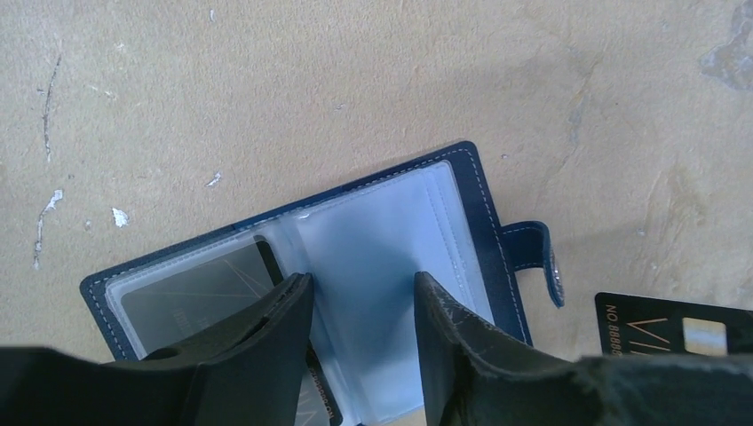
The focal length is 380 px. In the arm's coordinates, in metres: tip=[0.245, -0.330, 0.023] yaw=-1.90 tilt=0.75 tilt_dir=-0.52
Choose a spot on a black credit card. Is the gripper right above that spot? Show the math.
Black credit card: pixel (649, 326)
Going straight down, the gripper lands at: (361, 279)
Gap right in the picture ≈ 0.075 m
Gap up in the picture ≈ -0.003 m
Picture right, in the arm's axes = (cos(yaw), sin(yaw)) = (cos(-1.90), sin(-1.90)) = (-0.323, -0.946)
Picture up, in the arm's axes = (-sin(yaw), cos(yaw)) = (0.946, -0.323)
Move = gap right * picture right + gap up * picture up = 0.075 * (-0.323, -0.946) + (-0.003) * (0.946, -0.323) = (-0.027, -0.070) m
New position = tip + move = (0.245, -0.330) + (-0.027, -0.070) = (0.218, -0.400) m
Length of the move = sqrt((-0.027)^2 + (-0.070)^2) = 0.075 m
Lined up (within 0.02 m)? 0.075 >= 0.02, so no
